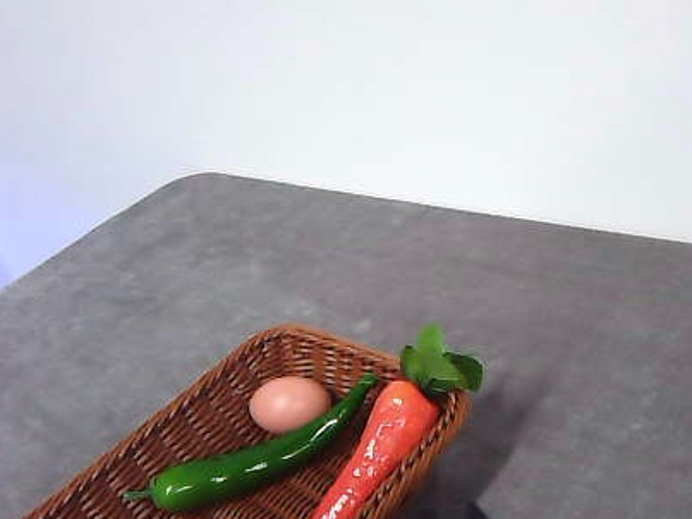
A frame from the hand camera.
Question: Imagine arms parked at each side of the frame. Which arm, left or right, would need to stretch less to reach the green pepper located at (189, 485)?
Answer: Left

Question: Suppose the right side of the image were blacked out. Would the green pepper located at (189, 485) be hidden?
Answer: No

